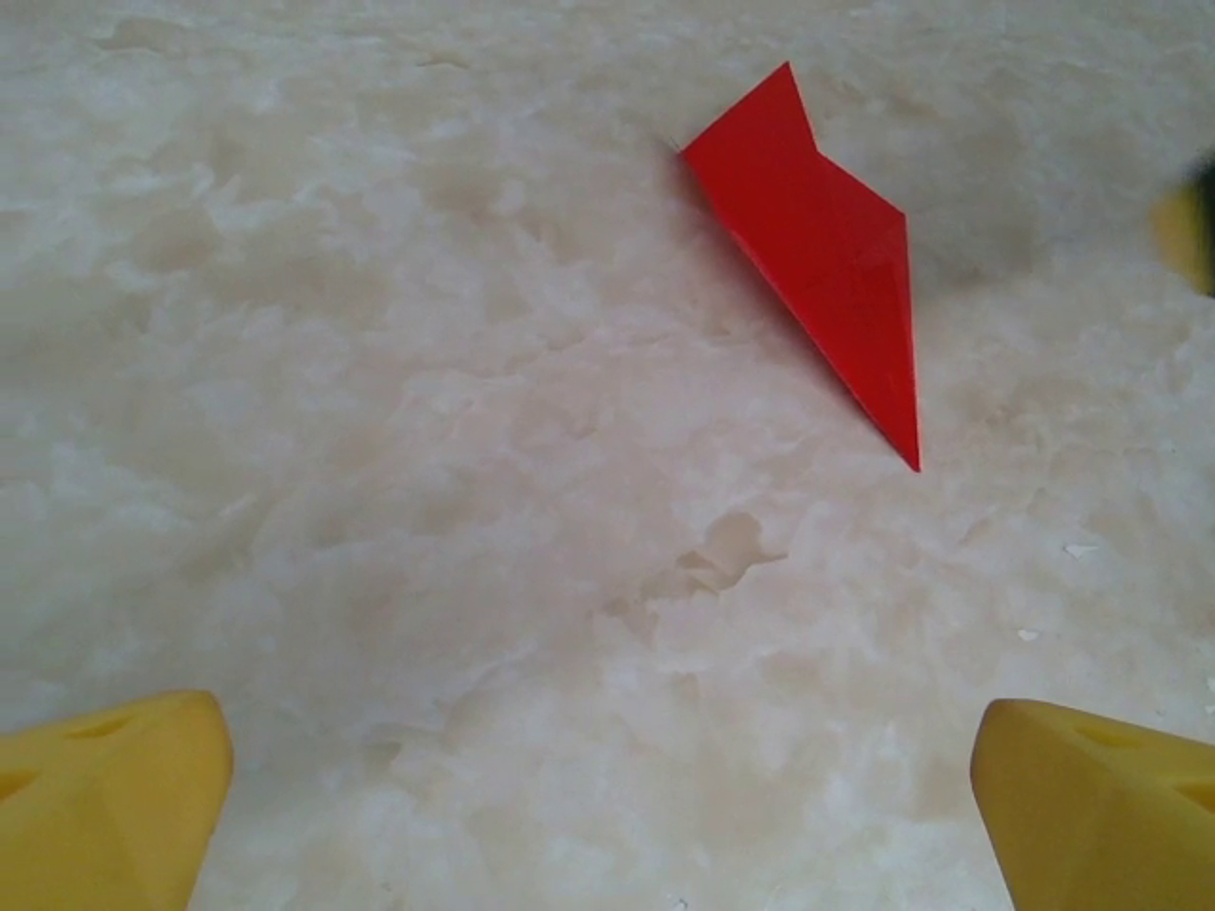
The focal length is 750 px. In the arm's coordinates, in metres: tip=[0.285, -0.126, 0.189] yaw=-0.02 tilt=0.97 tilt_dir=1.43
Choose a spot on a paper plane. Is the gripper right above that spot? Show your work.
Paper plane: pixel (826, 257)
Spot straight below the gripper: (510, 821)
Offset right in the image ≈ 0.124 m
Offset up in the image ≈ 0.225 m
Image right, in the arm's axes = (cos(yaw), sin(yaw)) = (cos(-0.02), sin(-0.02)) = (1.000, -0.020)
Image up, in the arm's axes = (-sin(yaw), cos(yaw)) = (0.020, 1.000)
Move = offset right * image right + offset up * image up = 0.124 * (1.000, -0.020) + 0.225 * (0.020, 1.000) = (0.129, 0.223) m
Goal = tip + move = (0.285, -0.126) + (0.129, 0.223) = (0.414, 0.097) m
Distance to move = sqrt(0.129^2 + 0.223^2) = 0.258 m
Lined up (within 0.02 m)? 0.258 >= 0.02, so no
